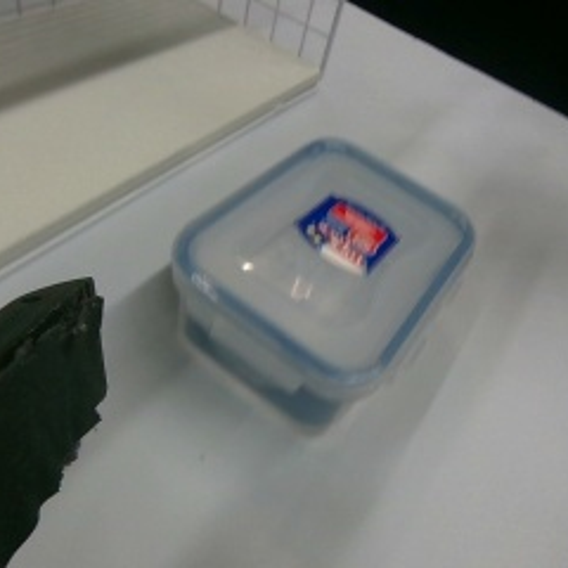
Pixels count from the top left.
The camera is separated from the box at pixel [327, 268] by twenty centimetres.
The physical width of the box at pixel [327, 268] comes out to ten centimetres.
